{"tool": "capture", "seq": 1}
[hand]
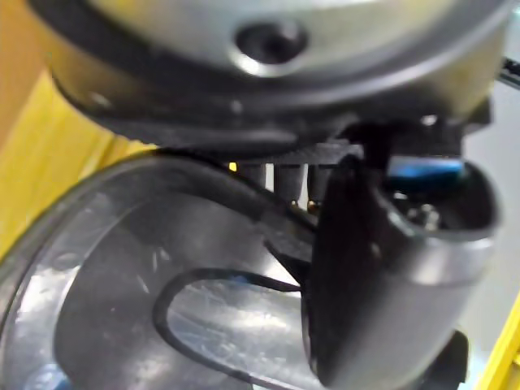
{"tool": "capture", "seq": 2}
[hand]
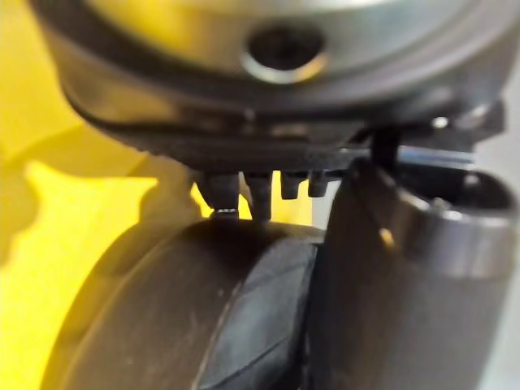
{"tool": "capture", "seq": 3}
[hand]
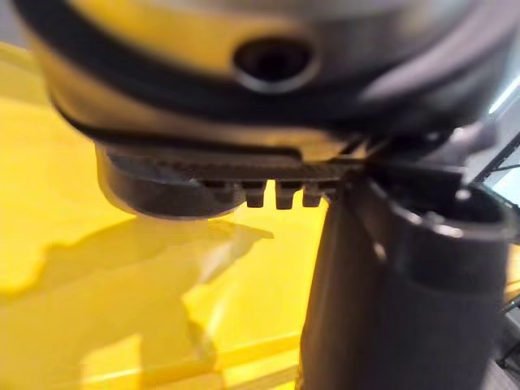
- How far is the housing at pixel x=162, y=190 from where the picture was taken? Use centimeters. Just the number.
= 16.1
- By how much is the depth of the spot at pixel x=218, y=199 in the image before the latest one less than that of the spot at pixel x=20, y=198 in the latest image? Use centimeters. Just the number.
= 5.4
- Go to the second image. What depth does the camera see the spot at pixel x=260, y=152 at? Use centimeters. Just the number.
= 6.4
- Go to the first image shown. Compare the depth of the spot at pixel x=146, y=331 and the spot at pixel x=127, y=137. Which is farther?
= spot at pixel x=146, y=331
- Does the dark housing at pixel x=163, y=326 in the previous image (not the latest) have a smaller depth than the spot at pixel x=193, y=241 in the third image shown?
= yes
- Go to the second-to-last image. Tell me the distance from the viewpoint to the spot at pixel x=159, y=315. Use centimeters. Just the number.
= 6.9
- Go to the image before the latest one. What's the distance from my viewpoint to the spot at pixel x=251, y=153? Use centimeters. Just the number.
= 6.6
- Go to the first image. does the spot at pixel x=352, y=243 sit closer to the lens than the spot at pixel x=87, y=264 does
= yes
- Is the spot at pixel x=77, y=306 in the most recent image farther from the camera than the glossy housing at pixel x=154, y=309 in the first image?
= yes
